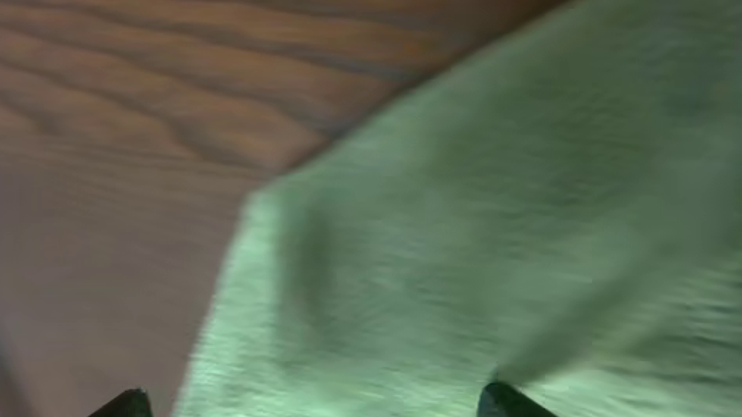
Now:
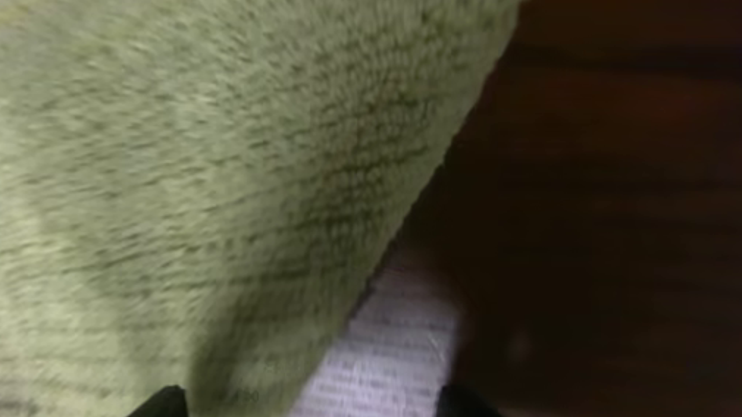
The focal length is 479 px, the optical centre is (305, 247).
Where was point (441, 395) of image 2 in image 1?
on the gripper
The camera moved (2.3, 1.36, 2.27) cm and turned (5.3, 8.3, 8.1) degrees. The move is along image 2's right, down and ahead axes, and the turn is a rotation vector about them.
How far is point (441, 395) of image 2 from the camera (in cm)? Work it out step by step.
Same point in image 1: it moves with the camera, so can't triangulate
Depth ≈ 9.4 cm
